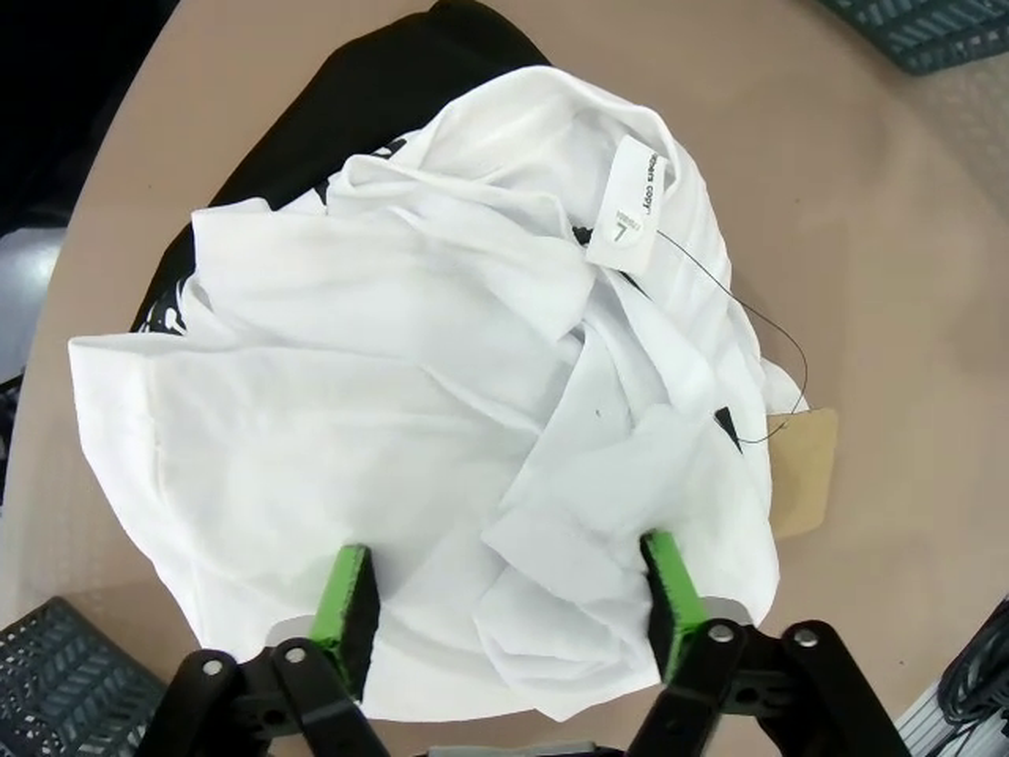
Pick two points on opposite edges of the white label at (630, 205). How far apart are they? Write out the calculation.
Physical size ≈ 1.4 cm
Edges: (604, 197), (660, 214)
Apparent size = √((660 - 604)² + (214 - 197)²) = 59 px
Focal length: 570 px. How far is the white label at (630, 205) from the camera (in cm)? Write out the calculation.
Depth = focal length × physical size / apparent size = 570 × 1.4 / 59 = 13.5 cm
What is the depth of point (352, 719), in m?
0.07
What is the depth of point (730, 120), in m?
0.21
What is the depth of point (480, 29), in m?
0.18
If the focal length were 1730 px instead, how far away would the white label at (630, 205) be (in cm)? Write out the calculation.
Depth = focal length × physical size / apparent size = 1730 × 1.4 / 59 = 41.1 cm
